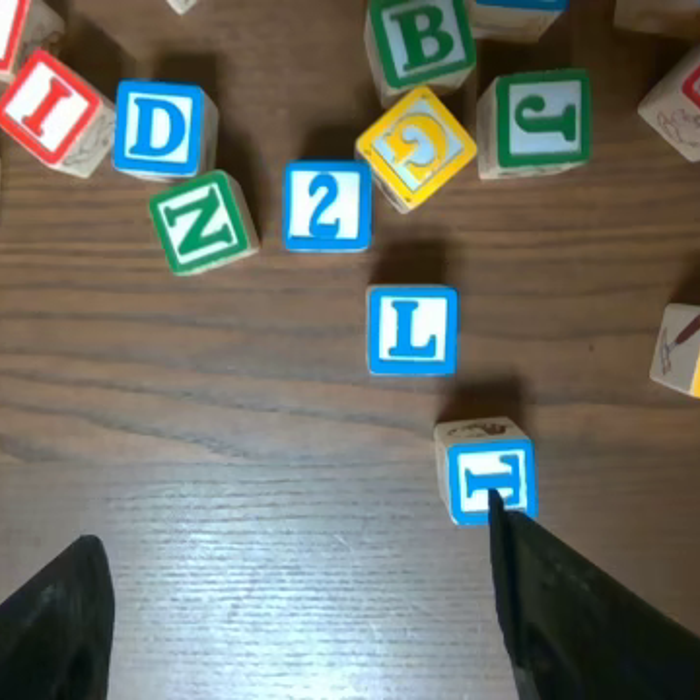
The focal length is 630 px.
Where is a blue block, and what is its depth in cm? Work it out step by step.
Location: (413, 312)
Edges: (368, 330), (457, 330)
Size in the image = 457 - 368 = 89 px
True size ≈ 3.1 cm
Distance = focal length · true size / size in the image = 630 · 3.1 / 89 = 21.9 cm
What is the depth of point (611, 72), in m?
0.229
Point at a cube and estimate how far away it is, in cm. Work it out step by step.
Location: (325, 226)
Edges: (328, 162), (328, 251)
Size in the image = 251 - 162 = 89 px
True size ≈ 3.0 cm
Distance = focal length · true size / size in the image = 630 · 3.0 / 89 = 21.2 cm
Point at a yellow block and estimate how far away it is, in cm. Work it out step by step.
Location: (417, 146)
Edges: (379, 178), (452, 116)
Size in the image = √((452 - 379)² + (178 - 116)²) = 96 px
True size ≈ 3.1 cm
Distance = focal length · true size / size in the image = 630 · 3.1 / 96 = 20.3 cm
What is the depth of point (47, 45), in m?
0.235
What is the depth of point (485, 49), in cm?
23.2
